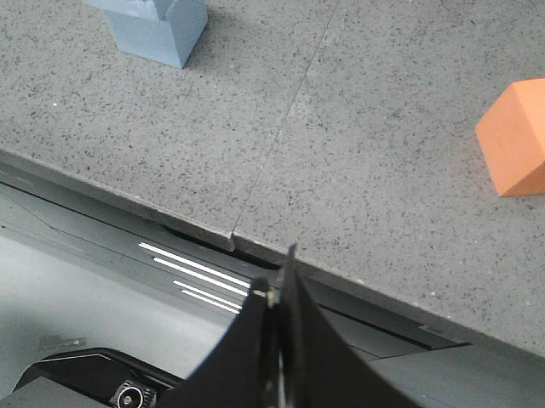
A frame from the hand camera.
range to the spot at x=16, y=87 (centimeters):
35
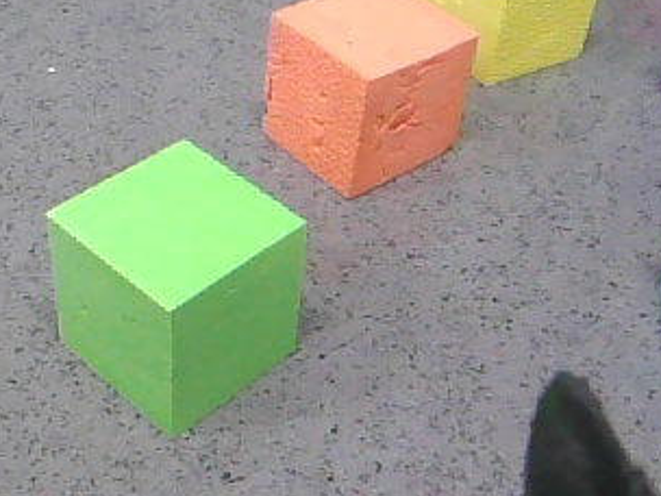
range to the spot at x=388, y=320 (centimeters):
40
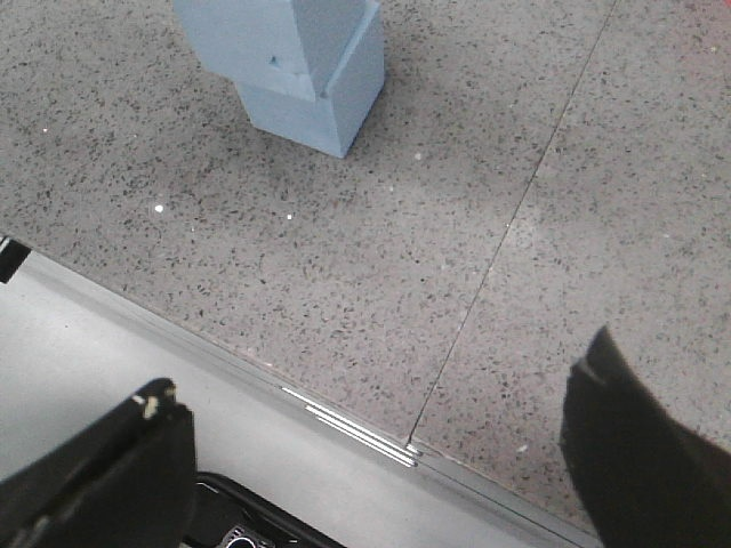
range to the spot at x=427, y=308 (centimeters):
28
